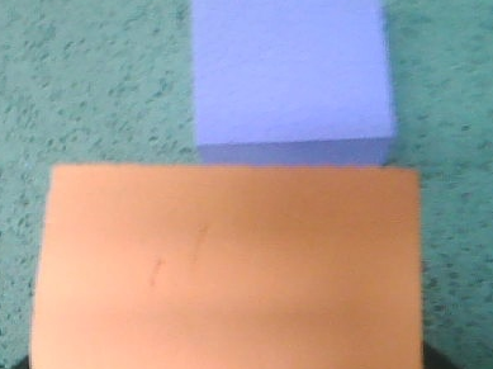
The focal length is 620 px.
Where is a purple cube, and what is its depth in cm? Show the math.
Location: (294, 85)
Endpoints: (194, 70), (387, 63)
Span in the image = √((387 - 194)² + (70 - 63)²) = 193 px
Physical span ≈ 6.0 cm
Depth = focal length × physical span / span in the image = 620 × 6.0 / 193 = 19.3 cm
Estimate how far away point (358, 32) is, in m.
0.20
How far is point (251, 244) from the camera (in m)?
0.10
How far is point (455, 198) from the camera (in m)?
0.24
